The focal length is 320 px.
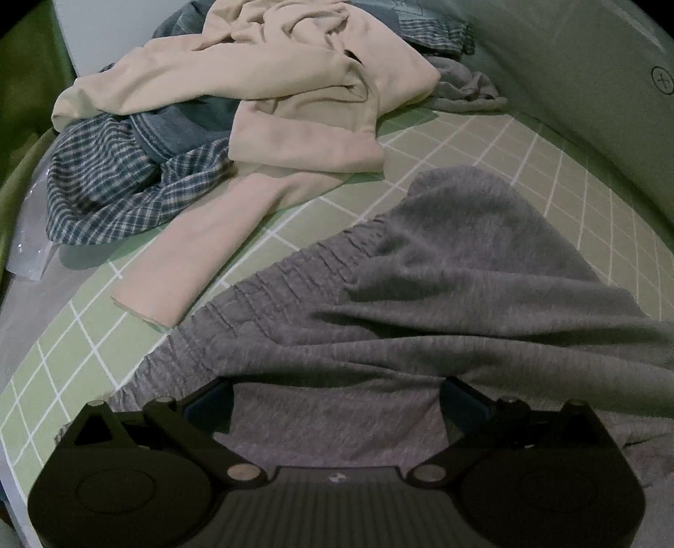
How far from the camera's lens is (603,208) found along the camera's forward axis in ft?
0.797

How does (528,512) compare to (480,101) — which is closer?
(528,512)

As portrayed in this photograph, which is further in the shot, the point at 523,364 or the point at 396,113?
the point at 396,113

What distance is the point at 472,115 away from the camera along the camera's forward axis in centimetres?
30.2

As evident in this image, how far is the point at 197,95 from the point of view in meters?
0.187

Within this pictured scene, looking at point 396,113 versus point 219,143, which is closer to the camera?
point 219,143

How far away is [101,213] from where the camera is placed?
0.174m

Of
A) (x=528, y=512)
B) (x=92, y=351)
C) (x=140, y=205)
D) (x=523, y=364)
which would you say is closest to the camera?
(x=528, y=512)

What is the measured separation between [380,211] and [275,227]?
7.5cm

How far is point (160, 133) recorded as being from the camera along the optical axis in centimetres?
18.7

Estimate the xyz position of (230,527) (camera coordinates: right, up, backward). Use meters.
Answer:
(-0.020, -0.038, -0.042)

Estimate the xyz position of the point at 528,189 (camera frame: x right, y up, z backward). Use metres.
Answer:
(0.170, 0.112, -0.242)

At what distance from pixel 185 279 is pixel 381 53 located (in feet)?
0.874

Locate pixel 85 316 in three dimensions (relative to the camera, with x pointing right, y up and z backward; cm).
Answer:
(-18.5, -0.6, -16.5)

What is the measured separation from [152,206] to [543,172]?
0.360 metres

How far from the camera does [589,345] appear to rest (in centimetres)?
13.6

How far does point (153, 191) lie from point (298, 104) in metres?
0.137

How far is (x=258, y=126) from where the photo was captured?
194 millimetres

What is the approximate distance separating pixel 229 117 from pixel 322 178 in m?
0.095

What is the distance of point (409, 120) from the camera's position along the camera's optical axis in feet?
0.929

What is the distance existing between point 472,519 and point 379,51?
0.337 m

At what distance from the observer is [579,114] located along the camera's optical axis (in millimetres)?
253

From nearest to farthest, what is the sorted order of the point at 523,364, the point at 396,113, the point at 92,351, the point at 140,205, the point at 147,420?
the point at 147,420
the point at 523,364
the point at 92,351
the point at 140,205
the point at 396,113
